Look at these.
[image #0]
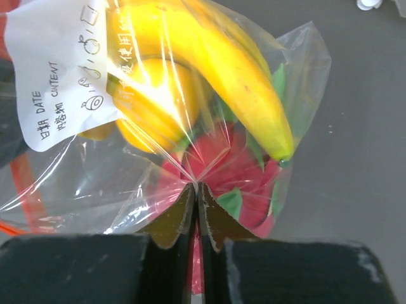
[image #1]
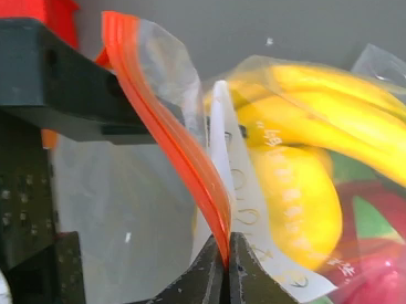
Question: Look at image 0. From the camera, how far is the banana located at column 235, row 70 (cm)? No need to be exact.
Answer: 14

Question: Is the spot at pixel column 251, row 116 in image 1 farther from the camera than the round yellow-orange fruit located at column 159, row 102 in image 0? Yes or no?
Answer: Yes.

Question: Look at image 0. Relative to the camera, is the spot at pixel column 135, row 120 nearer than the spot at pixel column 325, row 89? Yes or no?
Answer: Yes.

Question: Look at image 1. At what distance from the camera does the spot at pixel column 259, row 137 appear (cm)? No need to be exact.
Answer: 22

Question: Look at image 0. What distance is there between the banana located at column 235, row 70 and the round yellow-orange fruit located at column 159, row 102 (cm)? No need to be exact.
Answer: 5

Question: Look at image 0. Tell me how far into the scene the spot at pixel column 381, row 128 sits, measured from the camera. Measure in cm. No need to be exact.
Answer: 21

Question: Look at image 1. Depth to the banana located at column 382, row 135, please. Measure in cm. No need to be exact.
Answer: 21

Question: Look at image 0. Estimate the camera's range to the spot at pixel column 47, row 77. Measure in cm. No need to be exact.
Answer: 13

